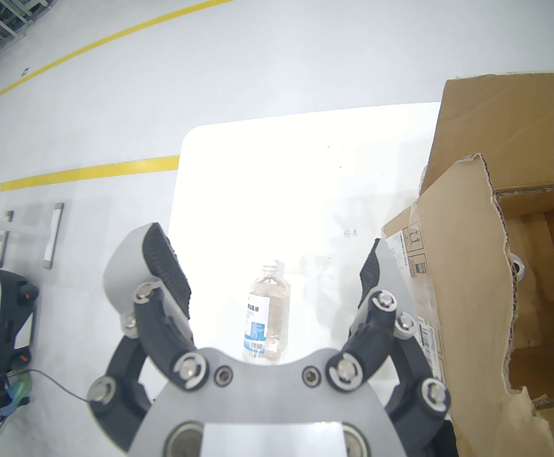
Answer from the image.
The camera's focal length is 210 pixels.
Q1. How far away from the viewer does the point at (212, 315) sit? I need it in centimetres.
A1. about 42.8 cm

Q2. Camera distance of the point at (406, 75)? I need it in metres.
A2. about 1.084 m

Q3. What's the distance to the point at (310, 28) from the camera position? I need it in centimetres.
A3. about 128.0 cm

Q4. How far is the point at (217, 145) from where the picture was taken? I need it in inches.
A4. about 20.1 in

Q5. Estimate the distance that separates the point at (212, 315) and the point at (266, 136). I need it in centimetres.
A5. about 41.7 cm

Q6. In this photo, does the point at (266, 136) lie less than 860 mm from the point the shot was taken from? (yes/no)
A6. yes

